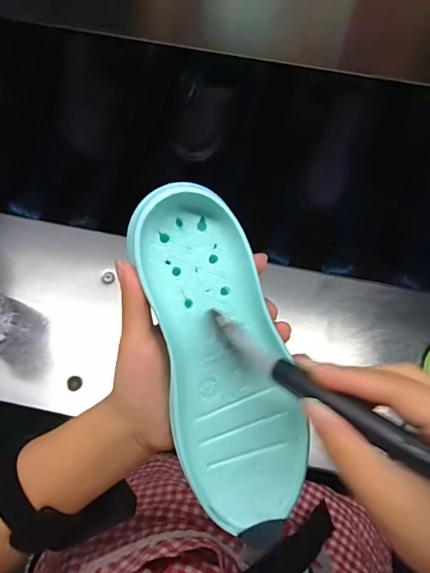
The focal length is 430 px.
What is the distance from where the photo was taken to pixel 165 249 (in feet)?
0.855

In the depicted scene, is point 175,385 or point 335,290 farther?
point 335,290

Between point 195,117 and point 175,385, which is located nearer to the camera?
point 175,385

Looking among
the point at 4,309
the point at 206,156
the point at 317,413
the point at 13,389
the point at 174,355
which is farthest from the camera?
the point at 13,389

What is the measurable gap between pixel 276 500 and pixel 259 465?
2.1 cm

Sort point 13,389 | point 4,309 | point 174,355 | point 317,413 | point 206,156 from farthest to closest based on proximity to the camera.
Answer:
point 13,389, point 206,156, point 4,309, point 174,355, point 317,413

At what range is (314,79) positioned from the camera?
603 millimetres

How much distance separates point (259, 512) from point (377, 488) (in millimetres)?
96

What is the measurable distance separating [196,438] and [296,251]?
40.9cm

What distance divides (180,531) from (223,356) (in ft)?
0.665

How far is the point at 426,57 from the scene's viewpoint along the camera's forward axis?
576 millimetres

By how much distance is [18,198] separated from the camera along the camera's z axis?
2.300ft

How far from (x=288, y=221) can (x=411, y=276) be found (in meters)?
0.198

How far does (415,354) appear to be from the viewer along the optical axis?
52.9cm

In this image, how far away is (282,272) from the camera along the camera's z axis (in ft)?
1.853

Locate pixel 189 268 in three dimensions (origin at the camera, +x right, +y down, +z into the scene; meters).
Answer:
(-0.016, -0.011, 0.264)

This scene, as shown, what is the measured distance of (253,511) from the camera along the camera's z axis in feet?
0.839

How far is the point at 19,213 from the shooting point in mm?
641

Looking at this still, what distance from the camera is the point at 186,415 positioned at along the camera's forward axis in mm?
261

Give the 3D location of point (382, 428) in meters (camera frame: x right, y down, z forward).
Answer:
(0.074, 0.062, 0.188)

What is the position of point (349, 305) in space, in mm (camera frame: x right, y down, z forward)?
(175, 24, 558)

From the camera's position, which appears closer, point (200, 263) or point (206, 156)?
point (200, 263)

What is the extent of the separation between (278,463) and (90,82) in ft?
1.986
